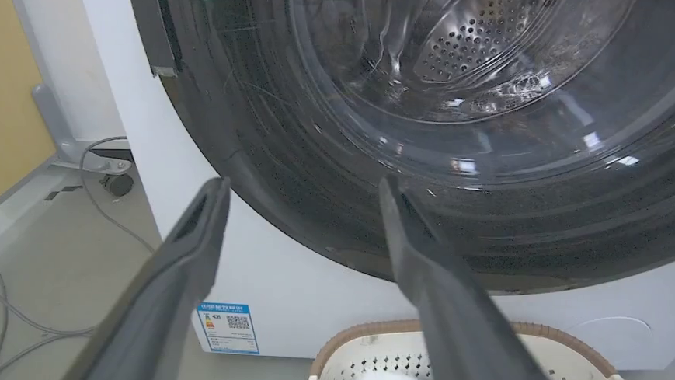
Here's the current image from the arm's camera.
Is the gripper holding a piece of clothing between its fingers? No, there is nothing between the gripper's fingers.
The spot at pixel (68, 159) or the spot at pixel (664, 118): which one is nearer the camera? The spot at pixel (664, 118) is nearer the lens.
Which object, the washing machine door at pixel (255, 129) or the spot at pixel (568, 368), has more distance to the camera? It would be the spot at pixel (568, 368).
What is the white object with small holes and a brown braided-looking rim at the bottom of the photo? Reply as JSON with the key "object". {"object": "basket"}
Would you say the spot at pixel (294, 116) is behind the spot at pixel (574, 309), depth-wise, from the camera's view? no
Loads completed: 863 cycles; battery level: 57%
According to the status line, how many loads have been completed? The status line says 863 cycles have been completed.
Please identify which of the spot at pixel (172, 71) and the spot at pixel (626, 73) is nearest the camera. The spot at pixel (172, 71).
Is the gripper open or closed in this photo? The gripper is open, with its two fingers spread apart.
